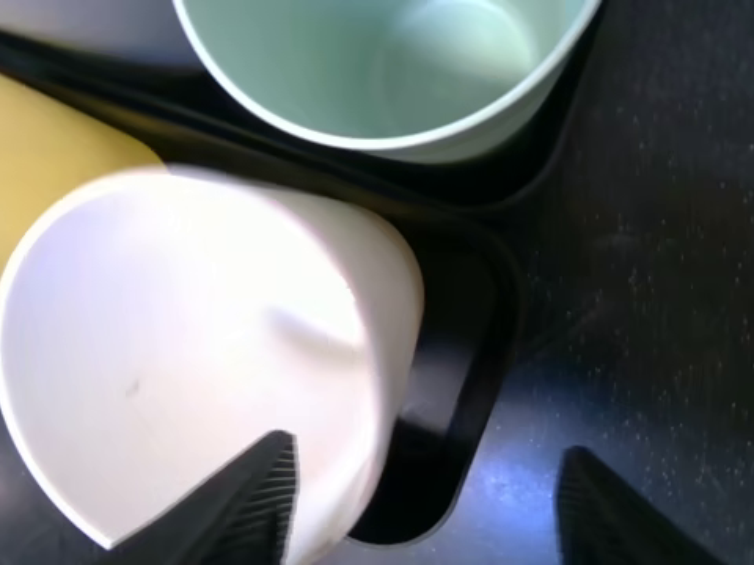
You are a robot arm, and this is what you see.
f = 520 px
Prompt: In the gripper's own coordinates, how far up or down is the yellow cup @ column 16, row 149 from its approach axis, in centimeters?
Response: up by 4.8

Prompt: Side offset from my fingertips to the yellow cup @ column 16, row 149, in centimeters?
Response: left by 8.9

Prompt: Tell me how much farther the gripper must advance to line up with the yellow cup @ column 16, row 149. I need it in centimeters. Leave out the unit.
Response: 3.7

